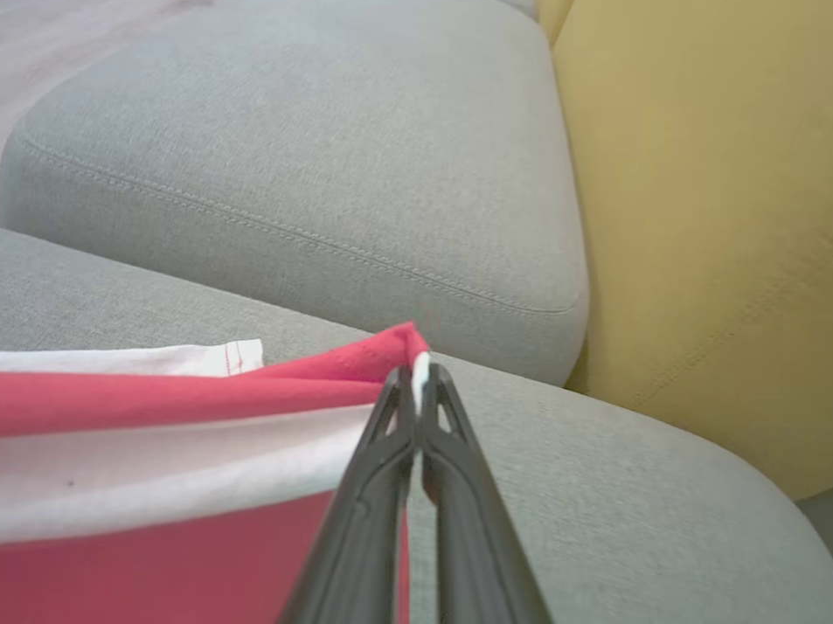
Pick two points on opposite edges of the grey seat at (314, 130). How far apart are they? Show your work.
Actual span: about 50.0 cm
Endpoints: (93, 68), (576, 205)
Span in the image = sqrt((576 - 93)^2 + (205 - 68)^2) = 502 px
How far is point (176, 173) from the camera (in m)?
0.341
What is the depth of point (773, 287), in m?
0.303
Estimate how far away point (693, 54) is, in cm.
44.9
